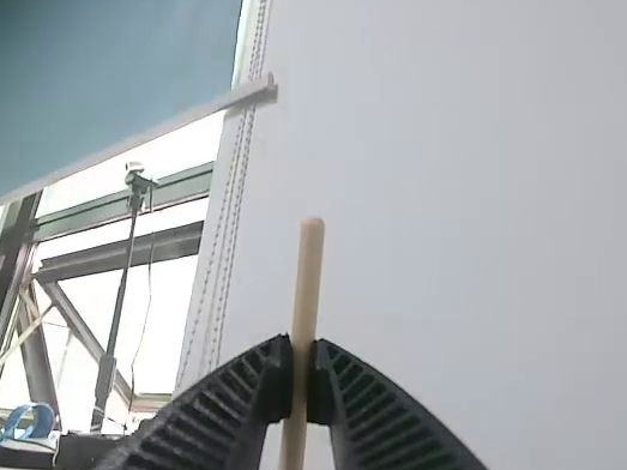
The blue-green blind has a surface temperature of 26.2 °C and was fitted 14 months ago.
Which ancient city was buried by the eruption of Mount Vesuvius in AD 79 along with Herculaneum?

Pompeii was buried by that eruption.

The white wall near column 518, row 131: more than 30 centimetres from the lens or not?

yes

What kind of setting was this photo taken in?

It was taken indoors, in a room with a bright window on the left.

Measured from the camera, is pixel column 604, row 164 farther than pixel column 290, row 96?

no

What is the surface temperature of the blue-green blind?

The surface temperature of the blind is 26.2 °C.

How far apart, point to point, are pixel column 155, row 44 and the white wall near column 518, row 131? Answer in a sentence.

That's roughly 81.5 centimetres.

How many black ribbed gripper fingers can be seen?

Two

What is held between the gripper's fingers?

A pale, round-ended rod

